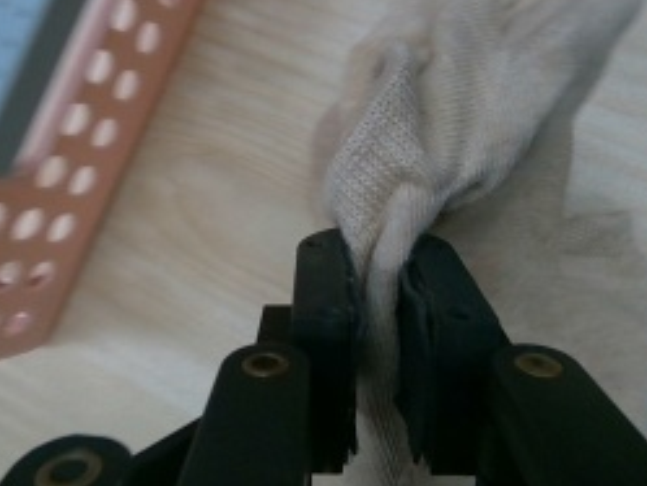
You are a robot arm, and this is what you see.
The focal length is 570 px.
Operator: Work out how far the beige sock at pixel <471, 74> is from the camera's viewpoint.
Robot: 90mm
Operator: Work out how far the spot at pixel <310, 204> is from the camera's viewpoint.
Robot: 175mm
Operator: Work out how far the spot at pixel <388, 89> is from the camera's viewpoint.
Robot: 87mm
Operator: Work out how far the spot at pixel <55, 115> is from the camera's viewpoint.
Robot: 132mm
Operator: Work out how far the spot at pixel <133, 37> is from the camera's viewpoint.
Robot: 153mm
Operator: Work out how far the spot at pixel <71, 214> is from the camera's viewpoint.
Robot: 161mm
